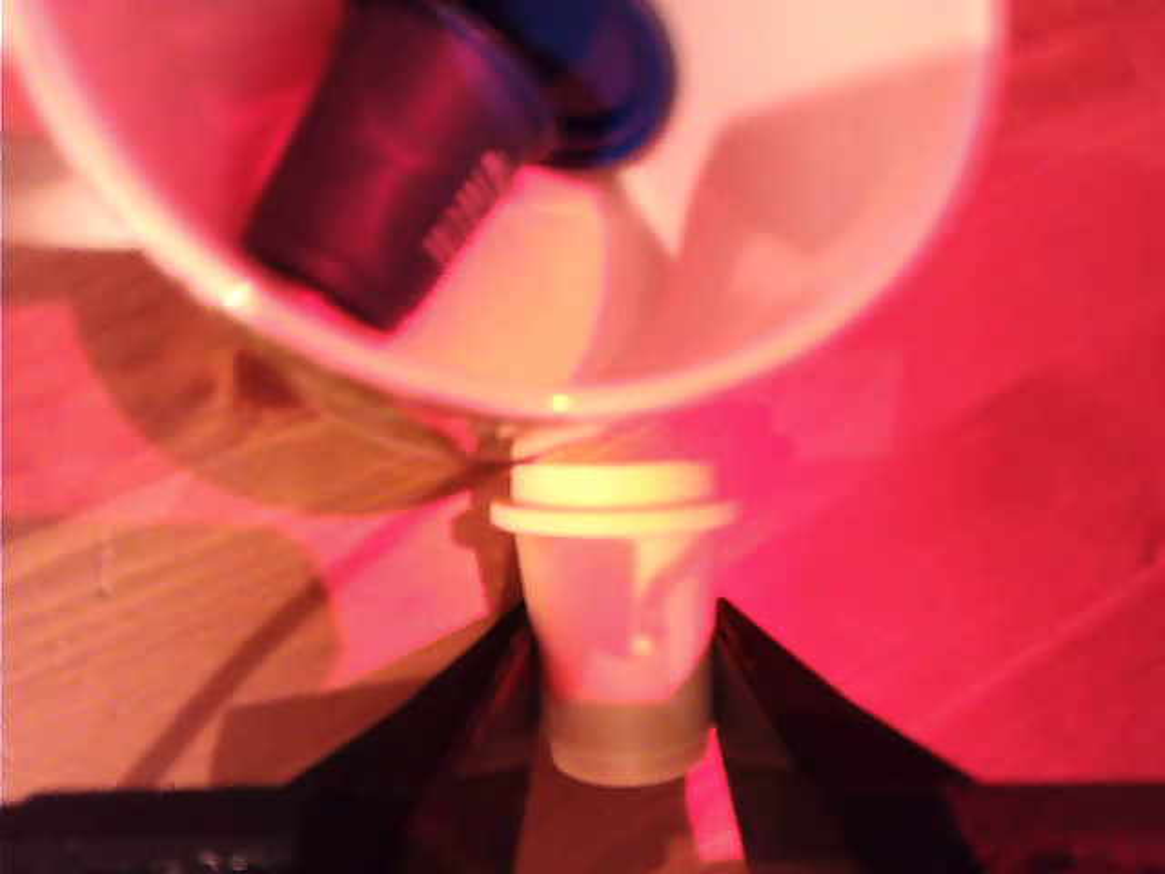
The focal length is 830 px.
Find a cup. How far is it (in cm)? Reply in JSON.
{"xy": [612, 538], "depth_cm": 10.1}
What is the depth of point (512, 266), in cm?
14.1
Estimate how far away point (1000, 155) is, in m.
0.172
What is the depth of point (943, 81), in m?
0.075
